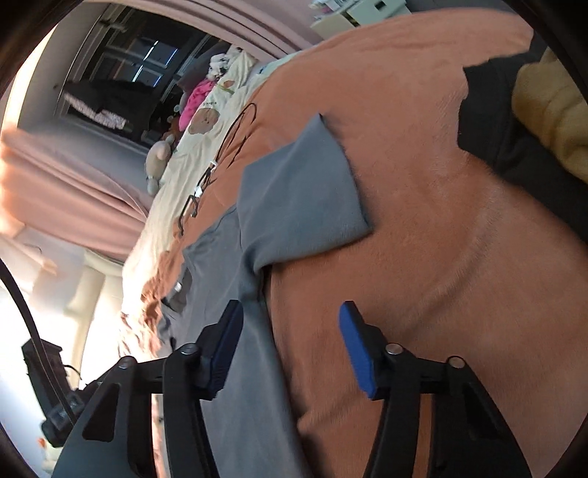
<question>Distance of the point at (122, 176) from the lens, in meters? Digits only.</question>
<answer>1.059</answer>
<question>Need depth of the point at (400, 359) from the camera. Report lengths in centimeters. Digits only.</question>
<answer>7.3</answer>
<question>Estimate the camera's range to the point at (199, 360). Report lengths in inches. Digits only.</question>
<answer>3.0</answer>
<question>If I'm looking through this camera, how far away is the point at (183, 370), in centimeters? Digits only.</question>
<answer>6.7</answer>
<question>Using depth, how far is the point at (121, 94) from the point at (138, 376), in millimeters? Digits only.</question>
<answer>1744</answer>
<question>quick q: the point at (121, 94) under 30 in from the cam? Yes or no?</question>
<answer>No</answer>
